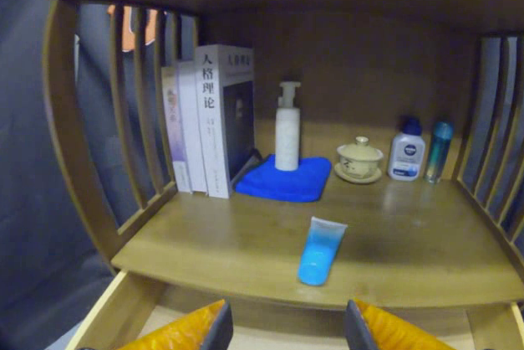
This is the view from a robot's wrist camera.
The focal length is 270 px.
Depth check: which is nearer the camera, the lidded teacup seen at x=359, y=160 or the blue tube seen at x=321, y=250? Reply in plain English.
That's the blue tube.

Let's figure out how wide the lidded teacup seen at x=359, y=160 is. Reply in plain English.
About 8.1 cm across.

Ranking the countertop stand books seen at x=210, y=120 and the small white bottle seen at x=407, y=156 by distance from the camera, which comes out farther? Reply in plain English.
The small white bottle, it's more distant.

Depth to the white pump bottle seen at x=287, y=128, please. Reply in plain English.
Its depth is about 46.6 cm.

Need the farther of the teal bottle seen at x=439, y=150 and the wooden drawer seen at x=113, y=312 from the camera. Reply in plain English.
That's the teal bottle.

